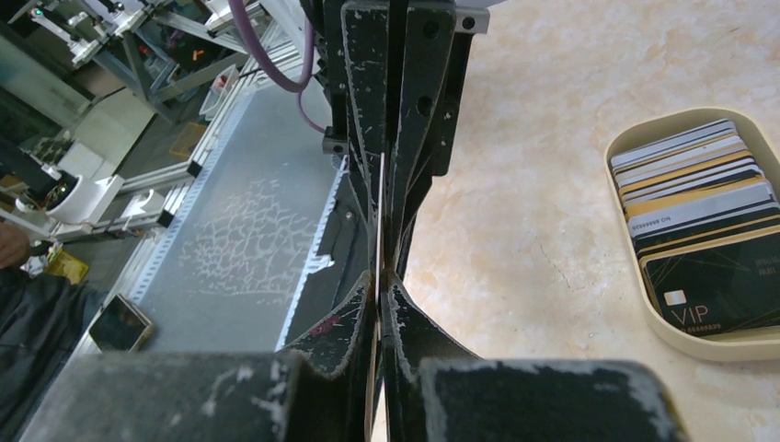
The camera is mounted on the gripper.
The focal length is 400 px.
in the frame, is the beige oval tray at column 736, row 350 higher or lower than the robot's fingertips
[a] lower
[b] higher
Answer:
a
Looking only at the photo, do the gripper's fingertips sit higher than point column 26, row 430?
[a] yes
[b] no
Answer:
a
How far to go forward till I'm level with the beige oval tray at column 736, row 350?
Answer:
1.0cm
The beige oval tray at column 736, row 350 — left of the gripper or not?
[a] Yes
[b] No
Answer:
b
